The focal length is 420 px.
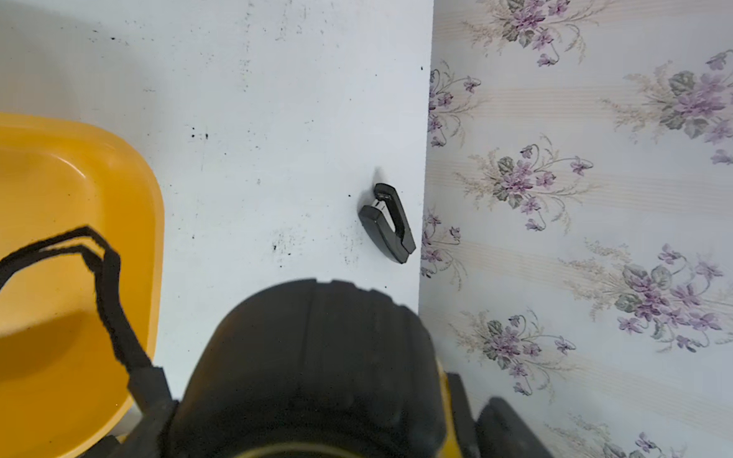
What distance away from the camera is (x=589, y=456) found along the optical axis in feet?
2.082

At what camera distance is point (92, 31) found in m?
0.238

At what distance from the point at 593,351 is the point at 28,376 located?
61.8 centimetres

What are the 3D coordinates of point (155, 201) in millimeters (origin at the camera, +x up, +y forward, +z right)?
(15, 227, -120)

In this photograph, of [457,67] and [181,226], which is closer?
[181,226]

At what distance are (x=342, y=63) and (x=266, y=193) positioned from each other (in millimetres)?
156

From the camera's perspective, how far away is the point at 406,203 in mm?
574

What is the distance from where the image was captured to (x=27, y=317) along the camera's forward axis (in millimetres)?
242

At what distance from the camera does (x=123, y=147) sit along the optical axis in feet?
0.684

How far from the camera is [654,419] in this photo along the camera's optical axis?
22.64 inches

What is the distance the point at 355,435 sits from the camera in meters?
0.073

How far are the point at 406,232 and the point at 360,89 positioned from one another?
17.5cm

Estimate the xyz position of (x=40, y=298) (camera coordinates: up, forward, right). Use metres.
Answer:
(-0.039, 0.245, -0.198)

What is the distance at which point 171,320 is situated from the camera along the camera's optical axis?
1.059 feet

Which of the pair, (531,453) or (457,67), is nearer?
(531,453)

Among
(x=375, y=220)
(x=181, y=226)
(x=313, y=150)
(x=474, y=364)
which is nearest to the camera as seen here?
(x=181, y=226)

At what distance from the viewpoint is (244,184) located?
354mm

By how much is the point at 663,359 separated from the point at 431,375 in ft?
1.954

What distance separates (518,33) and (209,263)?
498 millimetres

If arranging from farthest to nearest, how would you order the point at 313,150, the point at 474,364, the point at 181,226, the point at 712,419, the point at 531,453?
the point at 474,364 → the point at 712,419 → the point at 313,150 → the point at 181,226 → the point at 531,453

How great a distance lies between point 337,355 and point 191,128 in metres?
0.274

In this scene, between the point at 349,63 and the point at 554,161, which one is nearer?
the point at 349,63

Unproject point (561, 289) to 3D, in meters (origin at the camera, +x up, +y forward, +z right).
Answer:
(-0.074, 0.608, 0.264)
